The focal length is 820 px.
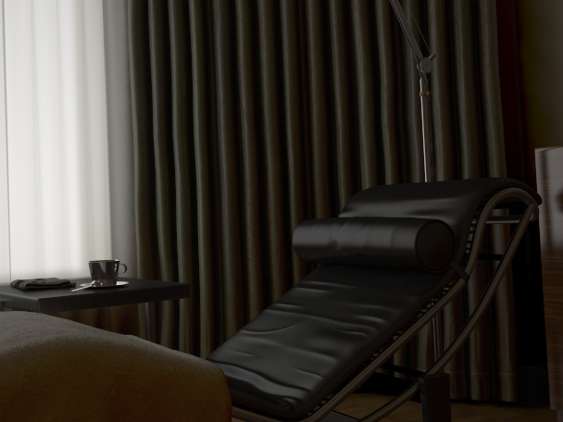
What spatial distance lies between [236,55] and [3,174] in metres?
1.08

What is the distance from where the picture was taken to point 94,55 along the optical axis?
3.46 metres

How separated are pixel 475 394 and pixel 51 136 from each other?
1.95 meters

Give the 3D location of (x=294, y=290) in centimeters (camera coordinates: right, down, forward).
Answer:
(4, 23, 240)

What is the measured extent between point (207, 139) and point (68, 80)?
0.66 meters

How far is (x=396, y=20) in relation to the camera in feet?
10.6

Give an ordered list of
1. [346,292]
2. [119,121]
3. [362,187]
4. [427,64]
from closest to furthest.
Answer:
[346,292]
[427,64]
[362,187]
[119,121]

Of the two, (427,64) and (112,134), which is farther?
(112,134)

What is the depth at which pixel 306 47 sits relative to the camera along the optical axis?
333 cm

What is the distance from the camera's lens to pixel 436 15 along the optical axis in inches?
123

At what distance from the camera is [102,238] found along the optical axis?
348 cm

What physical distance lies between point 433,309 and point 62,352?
0.90m

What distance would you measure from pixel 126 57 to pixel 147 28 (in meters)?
0.17

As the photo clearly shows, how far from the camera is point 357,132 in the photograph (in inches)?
131

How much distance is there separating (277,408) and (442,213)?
0.69 metres

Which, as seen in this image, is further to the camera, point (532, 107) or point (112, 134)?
point (112, 134)

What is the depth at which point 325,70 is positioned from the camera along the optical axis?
10.8ft

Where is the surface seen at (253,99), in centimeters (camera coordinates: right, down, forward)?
(-11, -45, 331)

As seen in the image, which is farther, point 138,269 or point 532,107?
point 138,269

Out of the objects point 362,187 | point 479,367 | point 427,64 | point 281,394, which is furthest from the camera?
point 362,187

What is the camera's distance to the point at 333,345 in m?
1.97

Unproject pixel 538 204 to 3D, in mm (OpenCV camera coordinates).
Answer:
(670, -21, 2210)

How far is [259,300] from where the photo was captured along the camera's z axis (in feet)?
10.8
